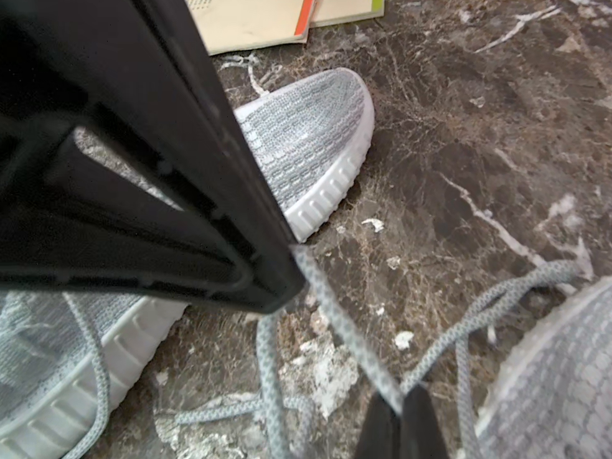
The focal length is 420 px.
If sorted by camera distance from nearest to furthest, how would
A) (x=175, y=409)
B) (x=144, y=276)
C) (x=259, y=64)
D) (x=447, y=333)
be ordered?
(x=144, y=276) → (x=447, y=333) → (x=175, y=409) → (x=259, y=64)

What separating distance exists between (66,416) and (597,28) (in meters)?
0.36

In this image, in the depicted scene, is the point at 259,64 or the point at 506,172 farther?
the point at 259,64

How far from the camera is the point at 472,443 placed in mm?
140

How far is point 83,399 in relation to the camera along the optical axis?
217mm

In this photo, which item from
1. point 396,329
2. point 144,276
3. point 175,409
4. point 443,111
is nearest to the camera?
point 144,276

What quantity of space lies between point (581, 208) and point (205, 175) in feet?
0.64

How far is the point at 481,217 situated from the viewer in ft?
0.69

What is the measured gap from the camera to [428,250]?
21.5 centimetres

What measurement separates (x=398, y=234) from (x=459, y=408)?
0.281 ft

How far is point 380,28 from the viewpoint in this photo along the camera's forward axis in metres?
0.31

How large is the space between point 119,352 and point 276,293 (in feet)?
0.45

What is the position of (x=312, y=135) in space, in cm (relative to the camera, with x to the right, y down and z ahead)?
(0.5, -4.9, 23.2)

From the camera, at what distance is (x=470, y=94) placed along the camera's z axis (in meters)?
0.25

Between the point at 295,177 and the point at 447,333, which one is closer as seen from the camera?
the point at 447,333

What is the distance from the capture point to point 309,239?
24.4 centimetres

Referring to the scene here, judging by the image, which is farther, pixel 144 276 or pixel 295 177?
pixel 295 177

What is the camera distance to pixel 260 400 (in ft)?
0.70

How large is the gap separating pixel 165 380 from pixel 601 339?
0.20 meters

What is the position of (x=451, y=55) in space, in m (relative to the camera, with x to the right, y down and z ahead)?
(0.102, -0.114, 0.270)

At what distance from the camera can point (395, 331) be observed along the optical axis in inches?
8.05

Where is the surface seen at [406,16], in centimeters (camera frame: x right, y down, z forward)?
(7.9, -15.5, 30.4)

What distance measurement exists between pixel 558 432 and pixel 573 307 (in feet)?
0.15
